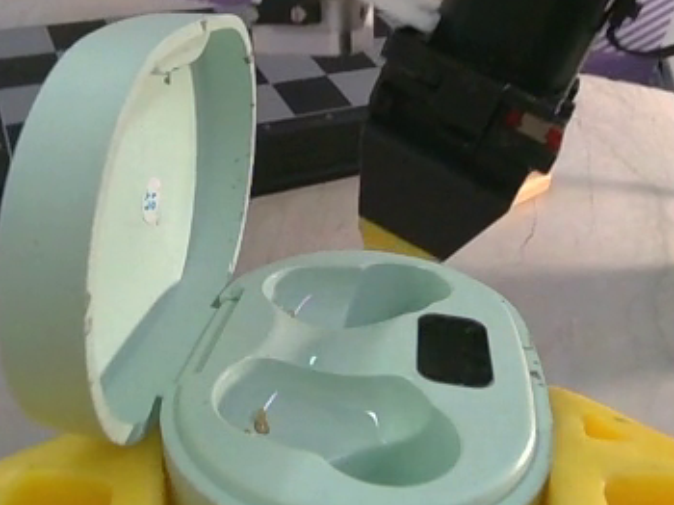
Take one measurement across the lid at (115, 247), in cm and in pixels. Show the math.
Physical size ≈ 4.0 cm
Edge pixels: (77, 432), (164, 17)
Size in the image = √((164 - 77)² + (432 - 17)²) = 424 px
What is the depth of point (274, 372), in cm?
7.9
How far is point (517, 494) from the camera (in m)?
0.066
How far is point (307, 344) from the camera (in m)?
0.083
